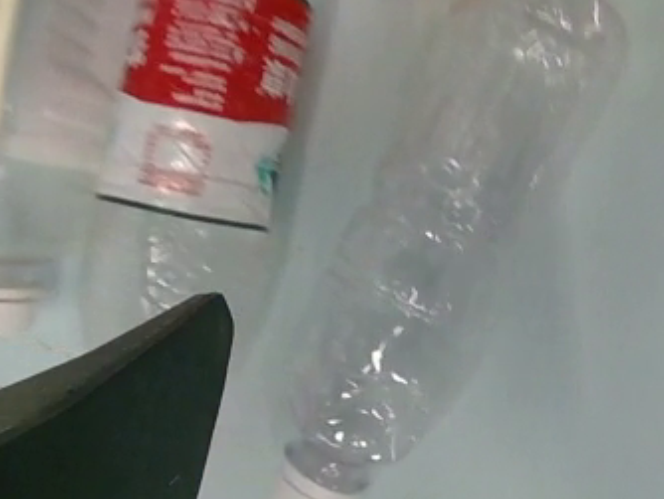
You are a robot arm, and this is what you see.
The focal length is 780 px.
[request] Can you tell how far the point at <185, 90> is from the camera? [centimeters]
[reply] It's roughly 27.0cm from the lens.
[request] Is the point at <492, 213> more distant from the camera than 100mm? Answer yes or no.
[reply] yes
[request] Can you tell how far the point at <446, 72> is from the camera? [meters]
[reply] It's roughly 0.305m from the lens.
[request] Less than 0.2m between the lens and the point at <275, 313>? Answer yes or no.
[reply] no
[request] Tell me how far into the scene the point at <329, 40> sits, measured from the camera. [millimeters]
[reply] Estimated at 321mm.
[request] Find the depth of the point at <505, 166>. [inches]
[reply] I'd estimate 11.7in.
